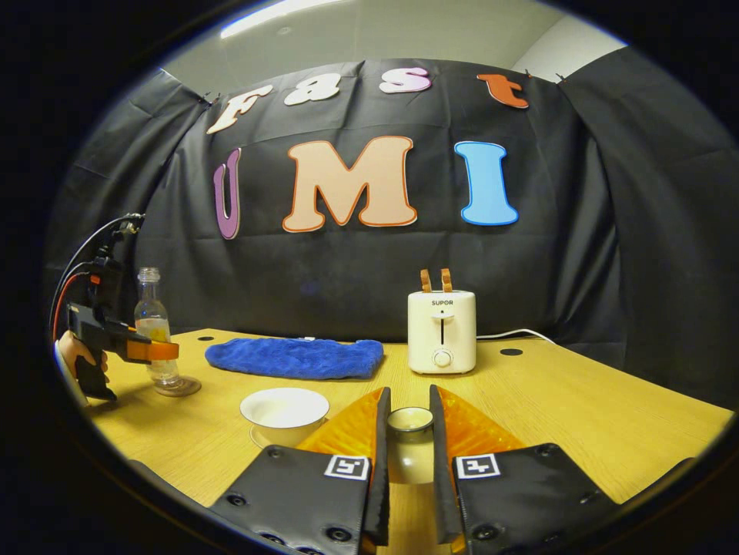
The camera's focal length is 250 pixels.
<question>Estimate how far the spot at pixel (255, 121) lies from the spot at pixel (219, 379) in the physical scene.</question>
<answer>109 cm</answer>
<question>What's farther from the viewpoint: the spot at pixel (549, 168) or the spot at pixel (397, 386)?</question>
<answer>the spot at pixel (549, 168)</answer>
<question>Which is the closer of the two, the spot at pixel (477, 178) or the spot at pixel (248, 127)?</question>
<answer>the spot at pixel (477, 178)</answer>
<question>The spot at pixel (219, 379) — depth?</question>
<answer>38 cm</answer>
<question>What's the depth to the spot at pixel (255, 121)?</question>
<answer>79 cm</answer>
